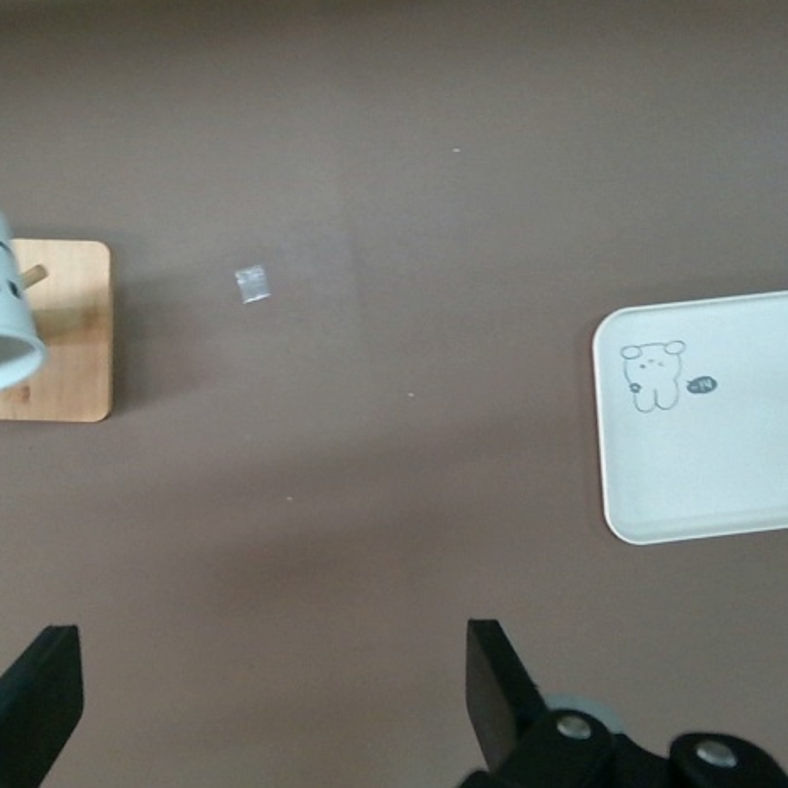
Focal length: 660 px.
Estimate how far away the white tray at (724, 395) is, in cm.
62.1
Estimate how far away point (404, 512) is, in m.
0.603
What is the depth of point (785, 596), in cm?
61.9
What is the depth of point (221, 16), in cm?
56.5
